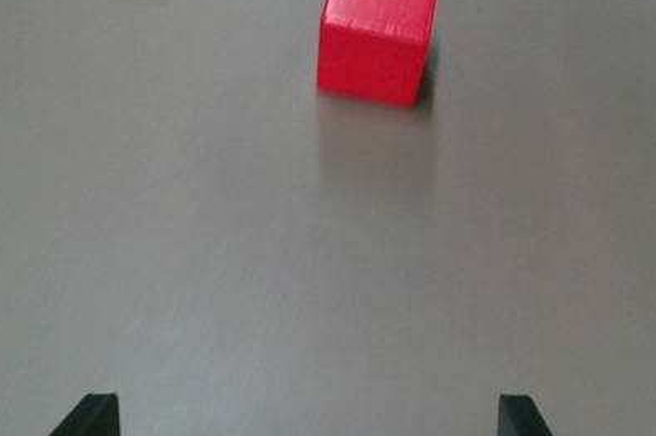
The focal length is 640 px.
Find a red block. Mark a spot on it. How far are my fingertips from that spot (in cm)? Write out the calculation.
Where the fingertips would meet: pixel (310, 410), depth ≈ 16.4 cm
Red block: pixel (375, 22), depth ≈ 27.9 cm
Forward = object depth − fingertip depth = 27.9 − 16.4 = 11.5 cm
Right of the fingertips ≈ 2.1 cm
Down from the fingertips ≈ -12.6 cm
Distance = √(forward² + right² + down²) = √(11.5² + 2.1² + (-12.6)²) = 17.2 cm
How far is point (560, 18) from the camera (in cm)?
35.6
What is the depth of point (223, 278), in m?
0.256
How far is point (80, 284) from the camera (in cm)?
24.9
